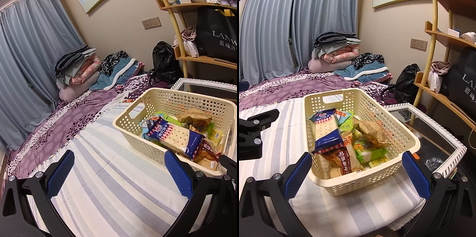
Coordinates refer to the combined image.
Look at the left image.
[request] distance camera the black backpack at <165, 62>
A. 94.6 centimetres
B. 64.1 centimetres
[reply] B. 64.1 centimetres
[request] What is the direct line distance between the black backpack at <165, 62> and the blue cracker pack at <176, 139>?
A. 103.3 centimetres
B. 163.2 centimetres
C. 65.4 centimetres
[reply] C. 65.4 centimetres
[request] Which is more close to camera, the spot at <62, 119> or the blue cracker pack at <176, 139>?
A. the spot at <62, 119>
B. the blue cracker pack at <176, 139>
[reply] B. the blue cracker pack at <176, 139>
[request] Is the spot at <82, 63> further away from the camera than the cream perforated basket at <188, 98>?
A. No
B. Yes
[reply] B. Yes
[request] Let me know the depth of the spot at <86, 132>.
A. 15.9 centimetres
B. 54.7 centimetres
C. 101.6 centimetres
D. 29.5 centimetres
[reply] B. 54.7 centimetres
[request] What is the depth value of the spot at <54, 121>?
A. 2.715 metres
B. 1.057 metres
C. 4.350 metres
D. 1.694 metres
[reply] B. 1.057 metres
